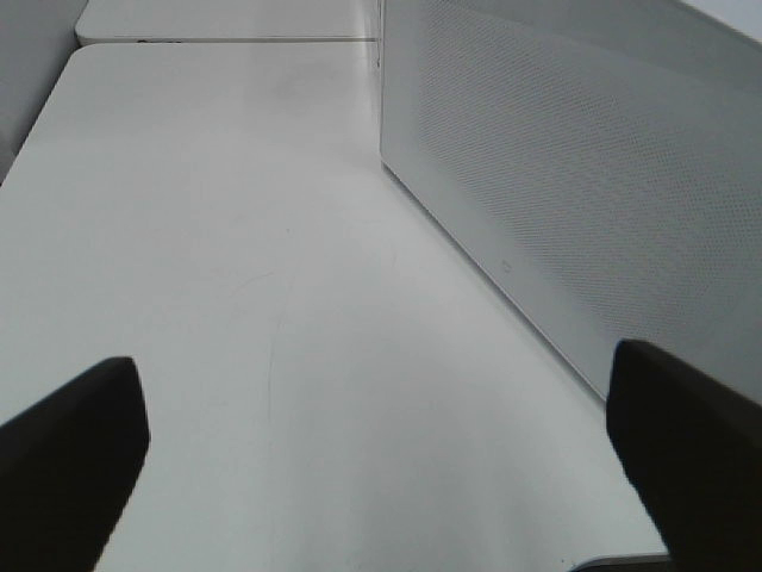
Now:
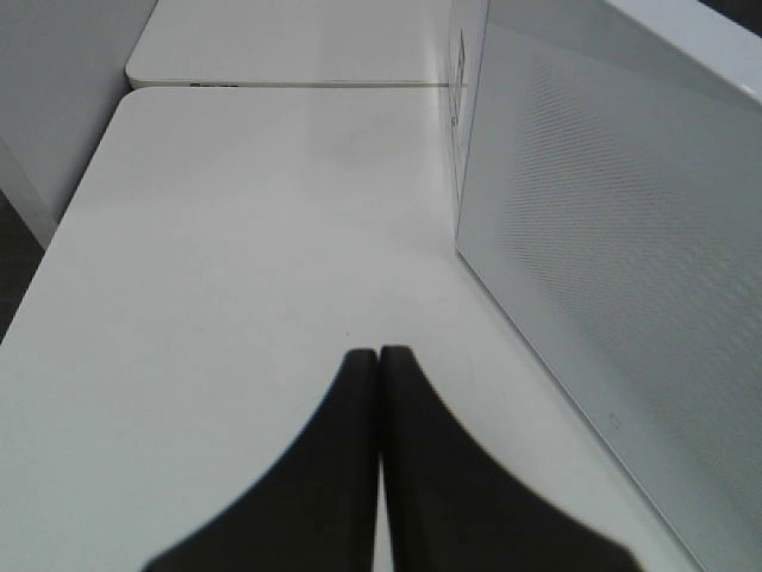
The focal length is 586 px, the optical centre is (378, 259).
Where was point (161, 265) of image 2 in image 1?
[114, 185]
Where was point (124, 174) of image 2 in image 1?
[76, 115]
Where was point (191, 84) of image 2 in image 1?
[137, 40]
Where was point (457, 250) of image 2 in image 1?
[383, 163]
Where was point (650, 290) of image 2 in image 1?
[519, 136]
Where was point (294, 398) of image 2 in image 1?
[240, 280]
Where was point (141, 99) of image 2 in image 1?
[90, 54]
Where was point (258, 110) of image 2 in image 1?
[202, 61]
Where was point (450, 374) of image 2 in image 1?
[376, 257]
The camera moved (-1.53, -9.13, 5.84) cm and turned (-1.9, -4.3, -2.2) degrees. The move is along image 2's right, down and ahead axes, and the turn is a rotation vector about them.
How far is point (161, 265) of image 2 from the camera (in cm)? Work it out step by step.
In image 1: (114, 185)
Lens distortion: small
Corrected for the turn = (114, 185) rotated by (1.9, 4.3, 2.2) degrees = (167, 159)
Disparity in y = 159 − 265 = -106 px
Pixels from centre = 159 − 259 = -100 px
Depth = (focal length × move down − pixels from centre × move ahead) / disparity = (586 × (-9.13) − (-100) × 5.84) / (-106) = (-5350.18 − (-584)) / (-106) = -4766.18 / (-106) = 45.0 cm
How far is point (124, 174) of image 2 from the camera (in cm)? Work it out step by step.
In image 1: (76, 115)
Lens distortion: small
Corrected for the turn = (76, 115) rotated by (1.9, 4.3, 2.2) degrees = (133, 89)
Disparity in y = 89 − 174 = -85 px
Pixels from centre = 89 − 259 = -170 px
Depth = (focal length × move down − pixels from centre × move ahead) / disparity = (586 × (-9.13) − (-170) × 5.84) / (-85) = (-5350.18 − (-992.8)) / (-85) = -4357.38 / (-85) = 51.3 cm
